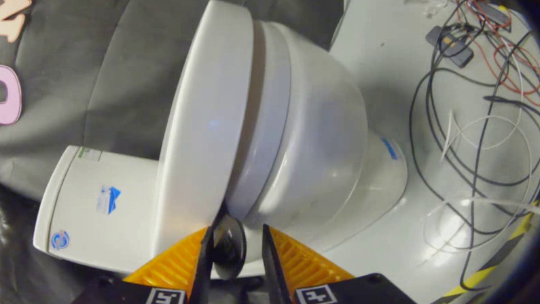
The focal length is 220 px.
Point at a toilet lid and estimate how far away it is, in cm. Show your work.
Position in the image: (206, 117)
Edge pixels: (167, 124), (238, 141)
Span in pixels = sqrt((238 - 167)^2 + (141 - 124)^2) = 73 px
Actual span ≈ 4.4 cm
Distance = focal length * actual span / span in pixels = 220 * 4.4 / 73 = 13.3 cm
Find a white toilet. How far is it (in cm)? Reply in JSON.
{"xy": [272, 151], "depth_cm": 14.6}
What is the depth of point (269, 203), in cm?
15.2
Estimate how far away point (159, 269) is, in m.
0.095
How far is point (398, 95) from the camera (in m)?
0.406
